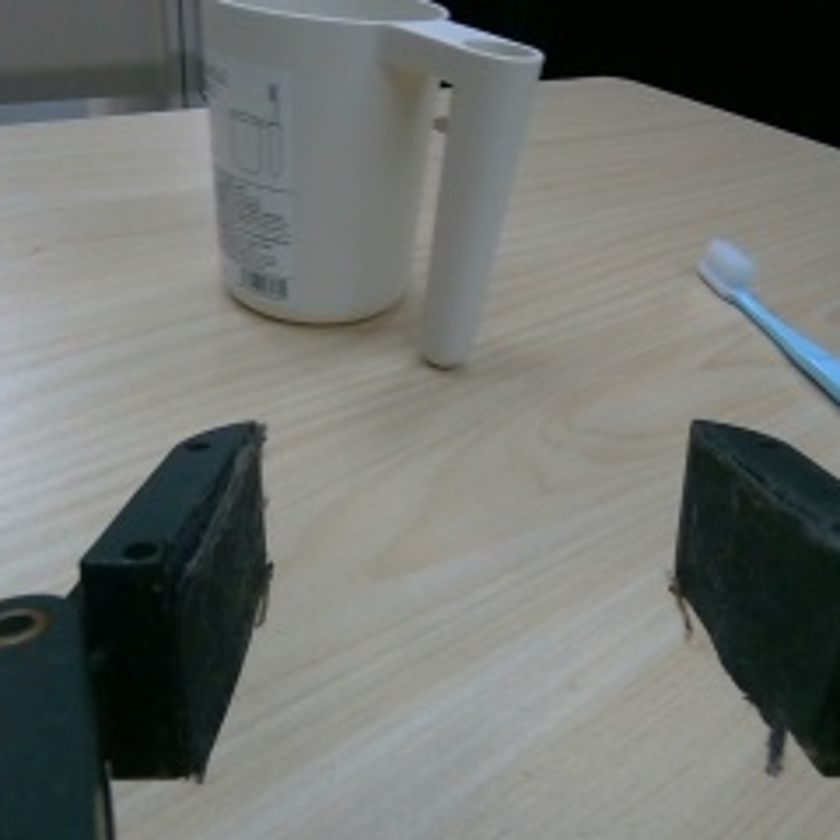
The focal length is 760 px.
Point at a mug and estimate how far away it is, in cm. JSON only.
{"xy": [327, 68], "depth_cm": 20.6}
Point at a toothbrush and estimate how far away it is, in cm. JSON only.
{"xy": [726, 267], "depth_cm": 31.3}
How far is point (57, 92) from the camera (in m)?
1.38
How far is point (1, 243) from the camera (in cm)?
28.1
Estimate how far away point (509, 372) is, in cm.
24.9
